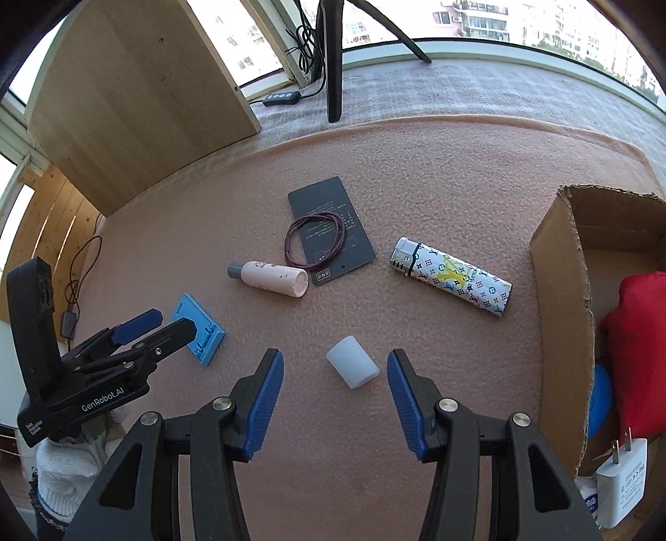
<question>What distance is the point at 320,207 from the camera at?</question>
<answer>20.5 centimeters.</answer>
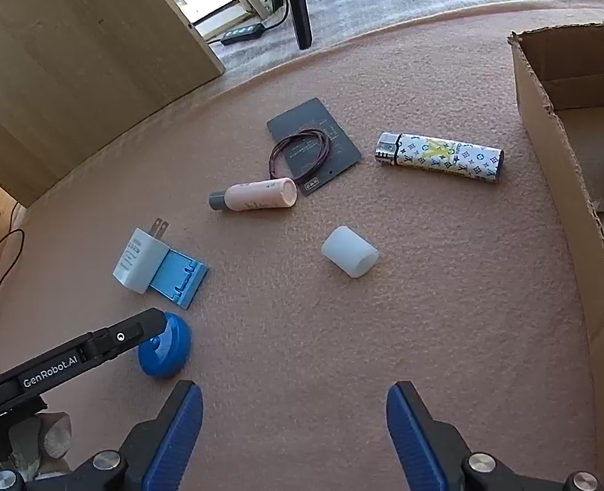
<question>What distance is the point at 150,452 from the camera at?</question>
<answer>7.1 centimeters.</answer>
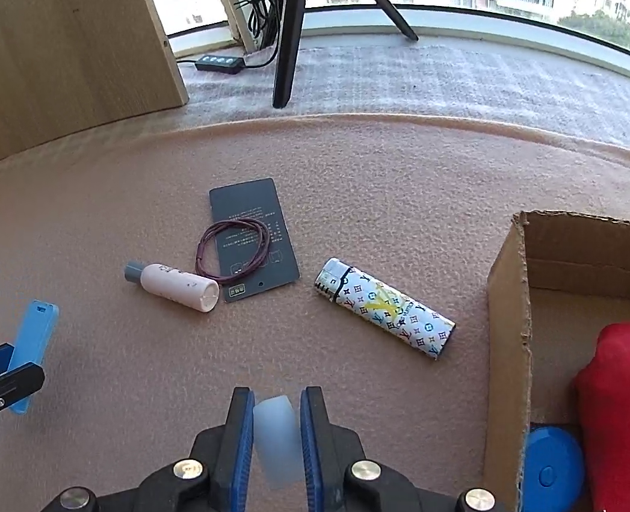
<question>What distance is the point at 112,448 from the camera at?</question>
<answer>17.9 centimeters.</answer>
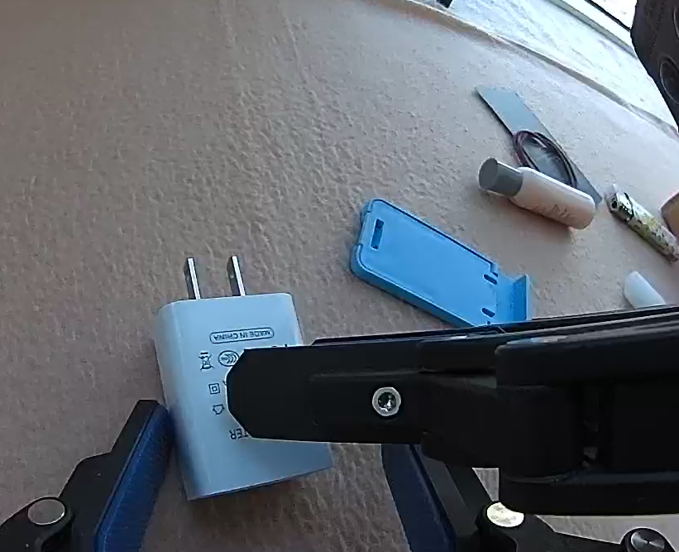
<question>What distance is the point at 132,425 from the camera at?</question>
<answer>10.2 centimeters.</answer>
